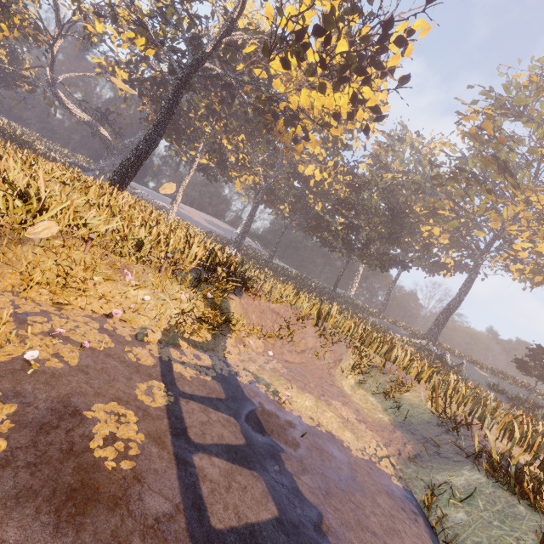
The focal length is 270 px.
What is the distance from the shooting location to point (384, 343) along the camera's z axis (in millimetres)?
14125

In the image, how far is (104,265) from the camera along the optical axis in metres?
7.37

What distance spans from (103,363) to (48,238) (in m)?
3.84

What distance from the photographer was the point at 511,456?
21.5 ft

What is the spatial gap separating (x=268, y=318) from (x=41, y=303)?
7380 millimetres

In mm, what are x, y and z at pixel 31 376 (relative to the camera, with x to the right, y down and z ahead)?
(-3295, 1440, 3732)

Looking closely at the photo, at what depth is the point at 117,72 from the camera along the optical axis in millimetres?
38938

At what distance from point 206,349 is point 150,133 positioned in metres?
16.1

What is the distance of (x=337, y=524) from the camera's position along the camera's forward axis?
412 cm

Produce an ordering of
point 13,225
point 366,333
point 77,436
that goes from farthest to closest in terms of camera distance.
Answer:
point 366,333
point 13,225
point 77,436

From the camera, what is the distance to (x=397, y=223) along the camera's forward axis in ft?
118

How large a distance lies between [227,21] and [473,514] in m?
24.0

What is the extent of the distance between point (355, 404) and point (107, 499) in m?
8.12

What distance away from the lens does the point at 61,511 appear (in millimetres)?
2502

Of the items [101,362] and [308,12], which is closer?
[101,362]

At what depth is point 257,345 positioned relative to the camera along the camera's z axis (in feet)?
31.5

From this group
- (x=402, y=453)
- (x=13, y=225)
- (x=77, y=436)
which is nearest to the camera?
(x=77, y=436)

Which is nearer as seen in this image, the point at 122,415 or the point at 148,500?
the point at 148,500

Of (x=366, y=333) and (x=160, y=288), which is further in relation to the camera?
(x=366, y=333)

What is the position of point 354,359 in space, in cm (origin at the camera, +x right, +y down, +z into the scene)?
(350, 371, 1159)

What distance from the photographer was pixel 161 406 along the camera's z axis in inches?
178

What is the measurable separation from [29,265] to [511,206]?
37283 millimetres

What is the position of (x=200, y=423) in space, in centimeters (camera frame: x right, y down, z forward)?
(-122, 258, 463)
